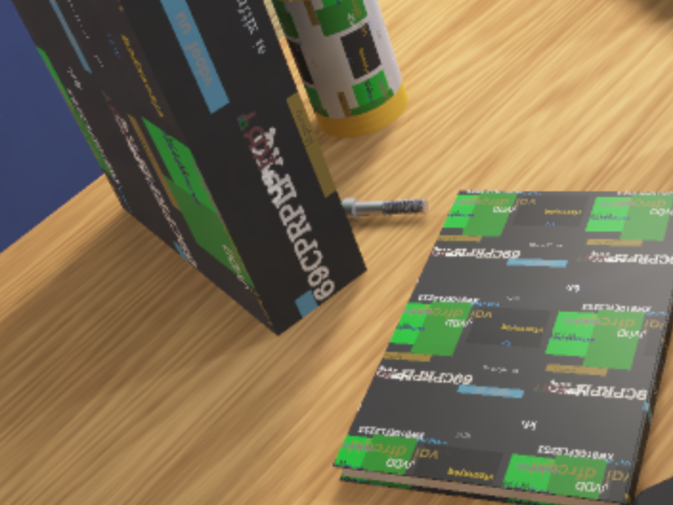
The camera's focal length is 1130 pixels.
> Now find how far the bolt near 383,207 is from the spot at pixel 492,186. A rough figure will do.
60 millimeters
> I'd like the distance from the camera to the spot at pixel 356,54. A rough figure will do.
648 millimeters
> Need depth of the spot at pixel 492,186 from the camera. A rough figure will do.
605 millimeters
> Which one is farther, camera-wise: the spot at pixel 251,100 or the bolt near 383,207?
the bolt near 383,207
